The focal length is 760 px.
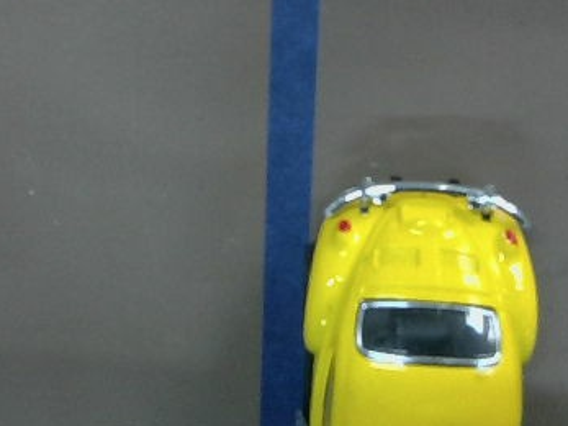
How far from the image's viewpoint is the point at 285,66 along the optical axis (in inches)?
6.40

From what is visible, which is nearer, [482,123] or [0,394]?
[482,123]

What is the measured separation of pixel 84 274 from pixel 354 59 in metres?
0.080

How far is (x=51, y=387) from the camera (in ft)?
0.620

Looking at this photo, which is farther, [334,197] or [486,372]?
[334,197]

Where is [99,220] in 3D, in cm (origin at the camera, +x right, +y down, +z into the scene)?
(-4.2, 0.2, 17.6)

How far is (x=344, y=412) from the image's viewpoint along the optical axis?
13.8 cm

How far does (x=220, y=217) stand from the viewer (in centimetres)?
17.3

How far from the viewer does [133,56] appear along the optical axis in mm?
165

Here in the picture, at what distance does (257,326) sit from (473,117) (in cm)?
6.9

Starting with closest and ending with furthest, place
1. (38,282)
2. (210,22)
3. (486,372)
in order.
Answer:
1. (486,372)
2. (210,22)
3. (38,282)

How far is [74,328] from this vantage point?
0.604ft

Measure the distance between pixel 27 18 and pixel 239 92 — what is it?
4.9 centimetres

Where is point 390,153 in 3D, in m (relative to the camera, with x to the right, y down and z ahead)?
(0.023, -0.013, 0.166)

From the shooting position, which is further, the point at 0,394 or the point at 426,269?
the point at 0,394

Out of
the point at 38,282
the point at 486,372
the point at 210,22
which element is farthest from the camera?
the point at 38,282

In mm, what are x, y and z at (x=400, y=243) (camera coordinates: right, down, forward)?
(22, 6, 144)

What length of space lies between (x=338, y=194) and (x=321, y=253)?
0.072 ft

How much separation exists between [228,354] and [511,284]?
0.234 feet

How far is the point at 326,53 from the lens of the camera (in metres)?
0.161

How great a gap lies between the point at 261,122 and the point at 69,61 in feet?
0.144

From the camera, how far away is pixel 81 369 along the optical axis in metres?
0.187

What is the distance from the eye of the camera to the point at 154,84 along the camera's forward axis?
0.166 metres
